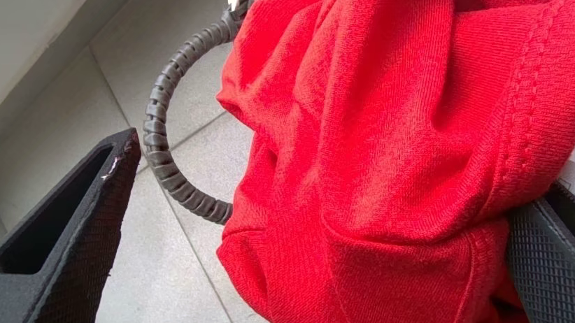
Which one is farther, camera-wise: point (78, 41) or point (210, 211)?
point (78, 41)

